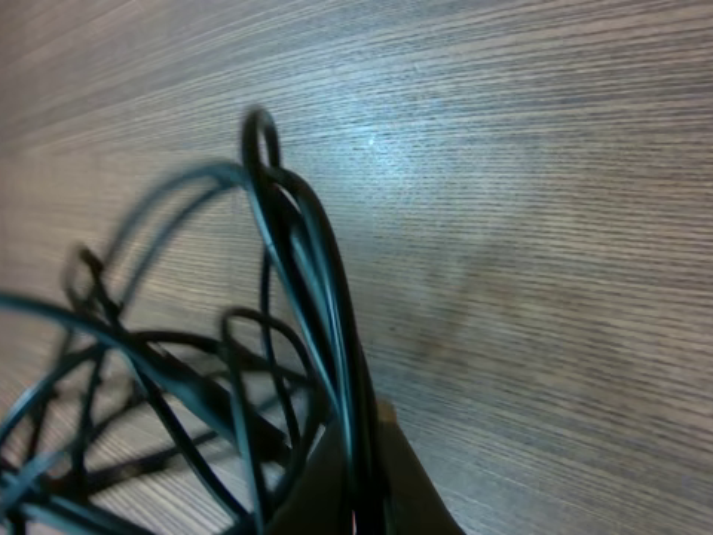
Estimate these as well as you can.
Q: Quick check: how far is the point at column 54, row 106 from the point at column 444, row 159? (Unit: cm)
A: 37.7
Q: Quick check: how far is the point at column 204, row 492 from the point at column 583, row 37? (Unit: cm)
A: 32.2
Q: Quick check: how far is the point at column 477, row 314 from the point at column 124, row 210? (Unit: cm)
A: 27.8
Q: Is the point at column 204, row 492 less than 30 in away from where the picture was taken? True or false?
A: true
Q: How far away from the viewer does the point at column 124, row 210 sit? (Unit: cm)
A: 35.4
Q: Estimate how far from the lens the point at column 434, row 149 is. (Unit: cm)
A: 20.2
